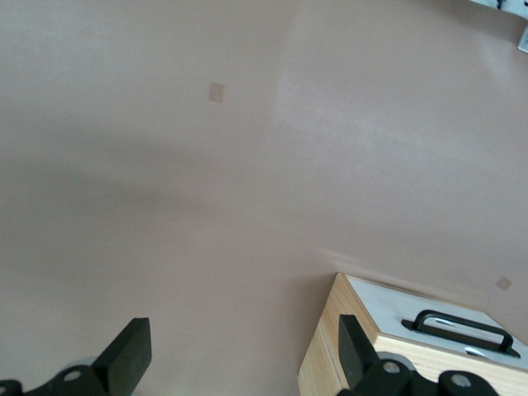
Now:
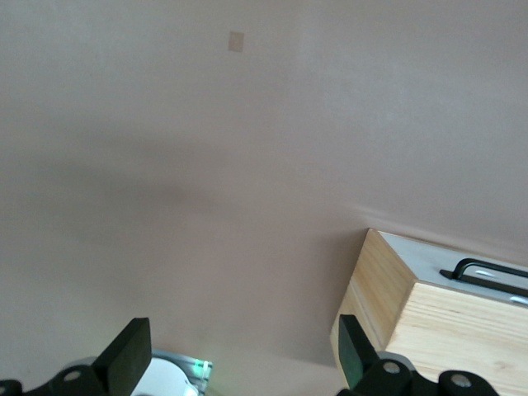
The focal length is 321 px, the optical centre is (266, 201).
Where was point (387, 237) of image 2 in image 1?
[354, 282]
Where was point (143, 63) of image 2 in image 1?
[123, 107]
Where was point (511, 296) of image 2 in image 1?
[465, 346]
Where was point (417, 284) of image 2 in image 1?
[379, 337]
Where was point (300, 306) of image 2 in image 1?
[269, 347]
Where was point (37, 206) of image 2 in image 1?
[0, 242]
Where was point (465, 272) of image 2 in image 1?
[425, 322]
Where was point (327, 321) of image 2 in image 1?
[295, 363]
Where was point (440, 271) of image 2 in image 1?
[402, 321]
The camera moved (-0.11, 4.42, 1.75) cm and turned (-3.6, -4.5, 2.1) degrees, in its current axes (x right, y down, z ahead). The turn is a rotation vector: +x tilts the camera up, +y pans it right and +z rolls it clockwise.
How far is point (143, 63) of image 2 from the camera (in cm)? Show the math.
Same point in image 1: (123, 107)
Lens distortion: small
Corrected for the turn = (123, 107) rotated by (3.6, 4.5, -2.1) degrees = (146, 93)
Shift in y = 93 - 63 = 30 px
Pixels from centre = 93 - 201 = -108 px
Depth = (focal length × move down - pixels from centre × move ahead) / shift = (321 × 4.42 - (-108) × 1.75) / 30 = (1418.82 - (-189)) / 30 = 1607.82 / 30 = 53.6 cm
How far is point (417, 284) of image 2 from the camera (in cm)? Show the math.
Same point in image 1: (379, 337)
Lens distortion: small
Corrected for the turn = (379, 337) rotated by (3.6, 4.5, -2.1) degrees = (410, 313)
Shift in y = 313 - 284 = 29 px
Pixels from centre = 313 - 201 = 112 px
Depth = (focal length × move down - pixels from centre × move ahead) / shift = (321 × 4.42 - 112 × 1.75) / 29 = (1418.82 - 196) / 29 = 1222.82 / 29 = 42.2 cm
